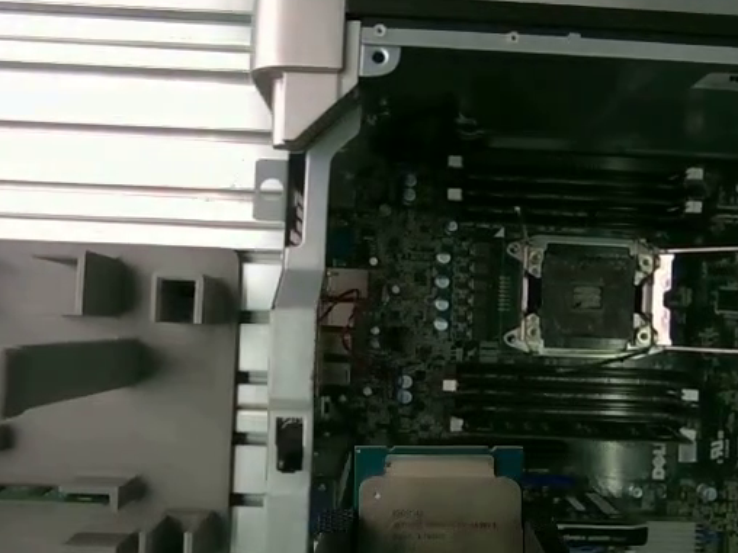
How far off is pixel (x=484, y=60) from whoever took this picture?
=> 9.0 inches
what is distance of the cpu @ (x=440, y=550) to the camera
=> 5.7 inches
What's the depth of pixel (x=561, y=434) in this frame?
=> 13.7 inches
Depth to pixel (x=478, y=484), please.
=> 5.8 inches
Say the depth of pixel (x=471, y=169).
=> 14.1 inches
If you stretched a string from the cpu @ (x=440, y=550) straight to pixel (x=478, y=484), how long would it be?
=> 0.8 inches
